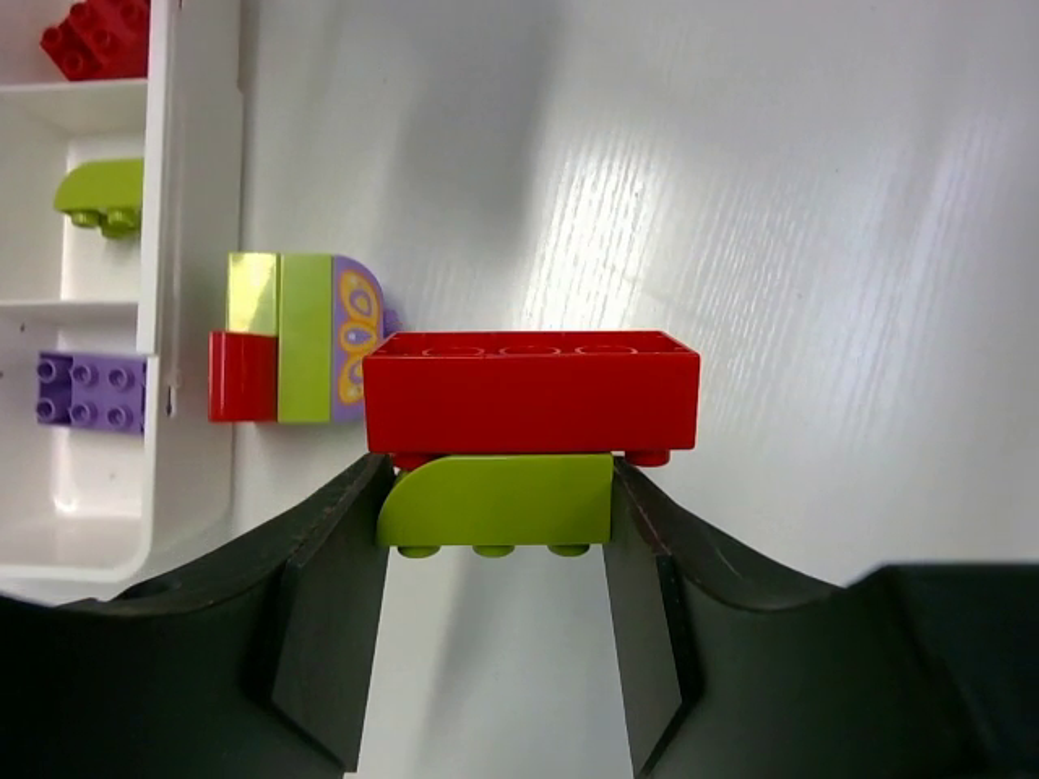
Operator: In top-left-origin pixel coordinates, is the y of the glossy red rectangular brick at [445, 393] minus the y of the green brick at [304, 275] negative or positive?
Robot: positive
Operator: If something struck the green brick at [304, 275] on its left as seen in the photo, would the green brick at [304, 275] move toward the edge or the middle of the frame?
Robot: the middle
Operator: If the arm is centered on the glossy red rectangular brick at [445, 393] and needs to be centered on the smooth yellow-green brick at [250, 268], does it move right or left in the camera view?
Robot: left
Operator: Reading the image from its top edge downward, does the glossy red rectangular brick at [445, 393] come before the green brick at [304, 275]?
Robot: no
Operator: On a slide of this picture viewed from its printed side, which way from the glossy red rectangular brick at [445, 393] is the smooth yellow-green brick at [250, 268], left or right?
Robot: left
